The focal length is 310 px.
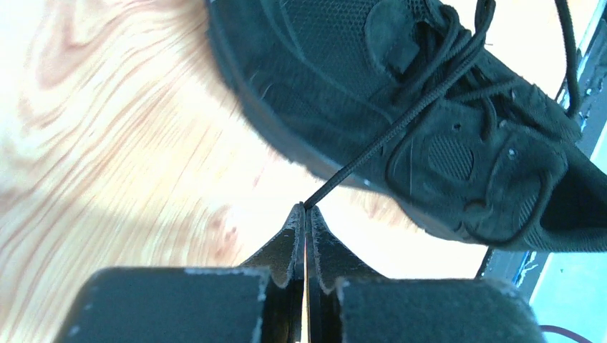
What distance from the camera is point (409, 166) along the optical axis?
0.155 meters

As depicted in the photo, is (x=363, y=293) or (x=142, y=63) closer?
(x=363, y=293)

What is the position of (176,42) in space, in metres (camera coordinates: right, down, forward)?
(-0.066, -0.066, 0.152)

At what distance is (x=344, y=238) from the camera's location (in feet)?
0.747

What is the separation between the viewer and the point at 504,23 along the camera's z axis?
267 mm

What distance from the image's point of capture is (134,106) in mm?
149

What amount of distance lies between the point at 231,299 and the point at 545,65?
0.390 m

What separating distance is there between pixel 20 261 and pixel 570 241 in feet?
0.948

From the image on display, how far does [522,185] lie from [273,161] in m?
0.132

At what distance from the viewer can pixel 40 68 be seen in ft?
0.427

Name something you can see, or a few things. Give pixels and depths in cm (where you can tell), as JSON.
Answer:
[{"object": "thin black lace", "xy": [372, 147]}, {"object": "black shoe", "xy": [401, 107], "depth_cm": 13.7}, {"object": "wood desk", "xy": [107, 143], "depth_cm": 14.7}]

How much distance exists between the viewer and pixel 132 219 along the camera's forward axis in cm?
15.8

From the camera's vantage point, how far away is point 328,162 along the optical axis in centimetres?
16.7

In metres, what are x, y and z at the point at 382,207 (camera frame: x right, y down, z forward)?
(0.057, 0.026, 0.240)

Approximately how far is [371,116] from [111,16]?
0.413 feet

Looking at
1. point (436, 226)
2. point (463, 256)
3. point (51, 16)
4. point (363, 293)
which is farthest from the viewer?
point (463, 256)

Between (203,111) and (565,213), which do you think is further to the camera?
(565,213)

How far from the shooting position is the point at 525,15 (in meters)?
0.278
